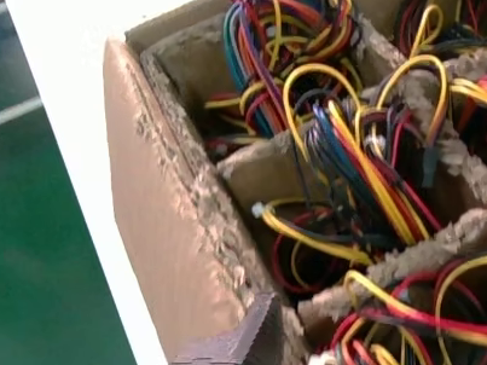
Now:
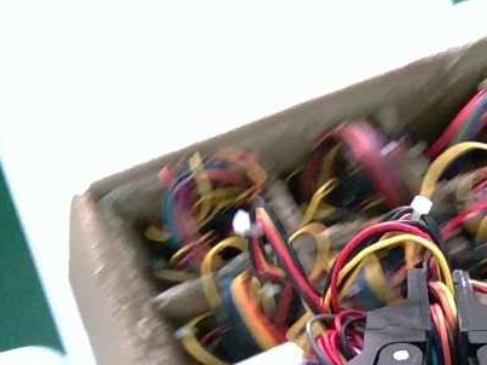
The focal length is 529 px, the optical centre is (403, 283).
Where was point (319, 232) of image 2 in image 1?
[434, 62]
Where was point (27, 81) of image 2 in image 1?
[82, 63]
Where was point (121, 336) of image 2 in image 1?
[172, 190]
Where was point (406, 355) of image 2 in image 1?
moved
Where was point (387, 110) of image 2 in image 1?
out of view
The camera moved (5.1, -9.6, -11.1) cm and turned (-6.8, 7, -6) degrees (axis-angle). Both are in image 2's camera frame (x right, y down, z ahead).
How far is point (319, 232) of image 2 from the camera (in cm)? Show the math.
Match in image 1: (434, 62)
Lens distortion: small
With the camera's turn undone = (434, 62) rotated by (6.8, -7, 6) degrees = (397, -14)
Shift in y = -14 - 232 = -246 px
Pixels from centre = -14 - 283 = -297 px
Depth = (focal length * move down - pixels from centre * move ahead) / shift = (529 * (-9.6) - (-297) * (-11.1)) / (-246) = (-5078.4 - 3296.7) / (-246) = -8375.1 / (-246) = 34.0 cm
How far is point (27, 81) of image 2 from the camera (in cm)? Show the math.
Match in image 1: (82, 63)
Lens distortion: too large to triangulate
Depth: about 55.8 cm
